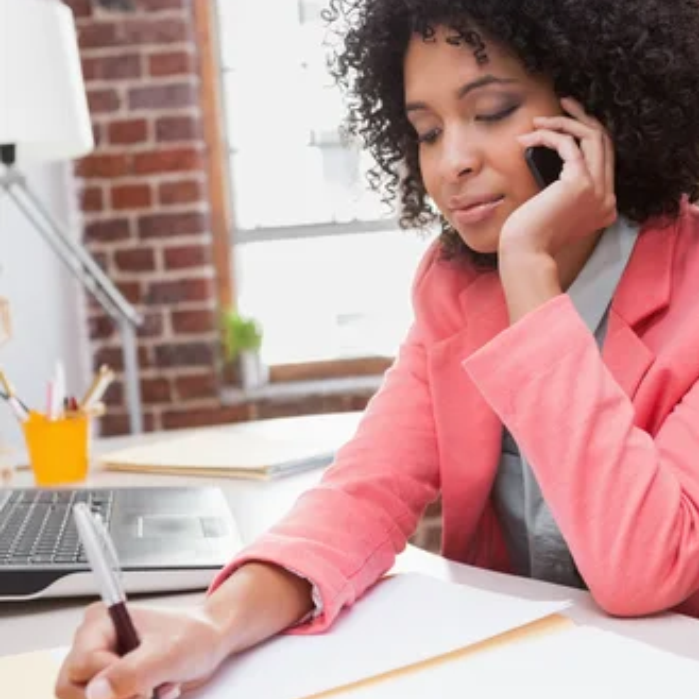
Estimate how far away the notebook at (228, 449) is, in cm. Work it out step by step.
Edges: (97, 465), (352, 435)
Actual span ≈ 35.5 cm
Span in pixels = √((352 − 97)² + (465 − 435)²) = 257 px
Focal length ≈ 1170 px
Distance = focal length × actual span / span in pixels = 1170 × 35.5 / 257 = 161.6 cm
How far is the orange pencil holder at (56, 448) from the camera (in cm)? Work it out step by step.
Edges: (64, 414), (64, 486)
Actual span ≈ 9.3 cm
Span in pixels = 486 − 414 = 72 px
Distance = focal length × actual span / span in pixels = 1170 × 9.3 / 72 = 151.1 cm
